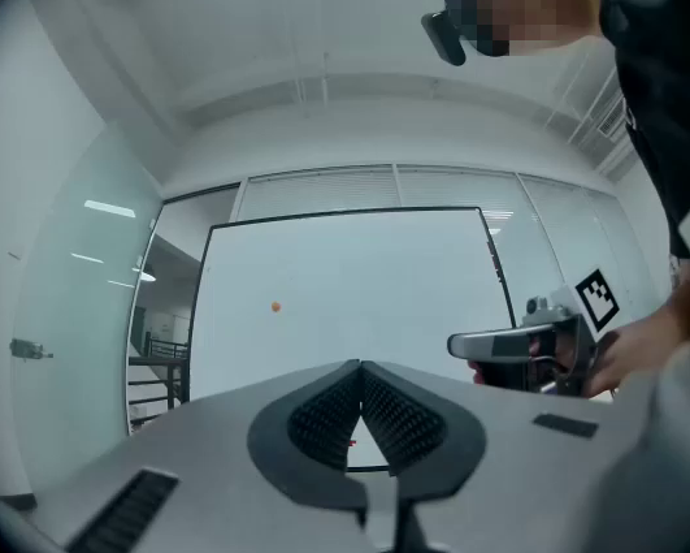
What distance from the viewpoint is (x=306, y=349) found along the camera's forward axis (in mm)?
614

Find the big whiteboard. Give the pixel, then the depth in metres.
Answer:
[361, 281], 0.663 metres

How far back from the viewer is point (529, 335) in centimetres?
13.9

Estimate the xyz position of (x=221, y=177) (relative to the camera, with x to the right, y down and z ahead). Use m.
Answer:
(-1.007, -0.778, 1.339)

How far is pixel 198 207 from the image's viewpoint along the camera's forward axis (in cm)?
150.4

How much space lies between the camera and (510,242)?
101.6 centimetres

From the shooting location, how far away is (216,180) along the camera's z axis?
1338mm

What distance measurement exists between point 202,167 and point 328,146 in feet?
3.83

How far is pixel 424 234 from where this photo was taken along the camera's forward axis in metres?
0.69

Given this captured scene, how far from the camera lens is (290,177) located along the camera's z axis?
1289mm

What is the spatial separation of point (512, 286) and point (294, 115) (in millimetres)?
2311

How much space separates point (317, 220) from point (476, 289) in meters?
0.65

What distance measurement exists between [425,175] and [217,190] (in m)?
1.60

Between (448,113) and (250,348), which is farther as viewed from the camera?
(448,113)

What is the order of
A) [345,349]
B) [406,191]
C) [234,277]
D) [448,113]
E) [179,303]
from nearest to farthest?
[345,349] → [234,277] → [406,191] → [448,113] → [179,303]

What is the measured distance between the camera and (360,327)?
62.0 cm

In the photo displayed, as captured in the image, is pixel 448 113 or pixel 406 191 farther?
pixel 448 113

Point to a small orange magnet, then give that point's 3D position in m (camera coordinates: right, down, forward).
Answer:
(277, 309), at (-0.233, 0.113, 0.661)

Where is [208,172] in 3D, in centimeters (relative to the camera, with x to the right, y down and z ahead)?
(-118.9, -87.1, 138.1)
